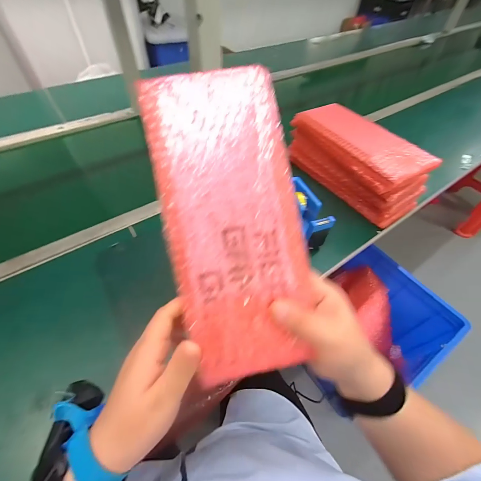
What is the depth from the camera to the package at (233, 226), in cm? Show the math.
Edges: (200, 71), (262, 371)
Real size across the view ~ 28.2 cm
Apparent size = sqrt((262 - 200)**2 + (371 - 71)**2) = 306 px
Focal length ~ 250 px
Depth = focal length * real size / apparent size = 250 * 28.2 / 306 = 23.0 cm
